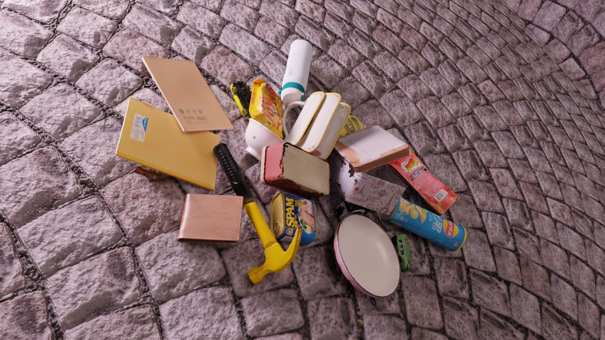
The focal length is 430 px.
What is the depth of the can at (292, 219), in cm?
91.9
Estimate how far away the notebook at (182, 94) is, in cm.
97.7
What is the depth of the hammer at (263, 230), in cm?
87.3
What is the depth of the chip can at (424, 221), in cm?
108.5
